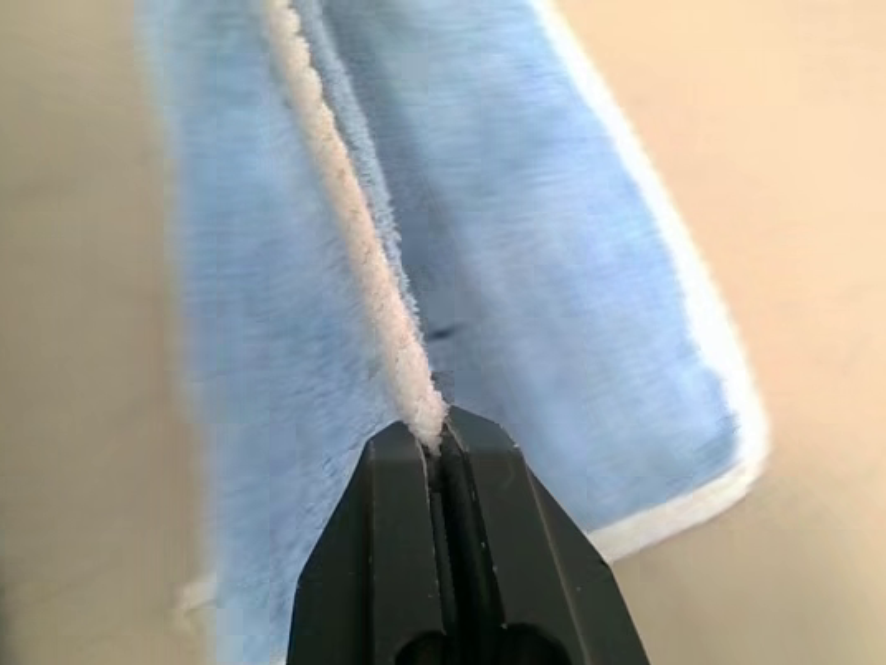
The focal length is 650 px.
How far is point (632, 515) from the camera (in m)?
0.16
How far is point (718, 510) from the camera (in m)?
0.16
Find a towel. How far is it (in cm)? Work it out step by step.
Position in the image: (557, 298)
Endpoints: (183, 364), (719, 302)
Apparent size = sqrt((719 - 183)^2 + (364 - 302)^2) = 540 px
True size ≈ 15.0 cm
Depth = focal length * true size / apparent size = 650 * 15.0 / 540 = 18.1 cm
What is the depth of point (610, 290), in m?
0.18
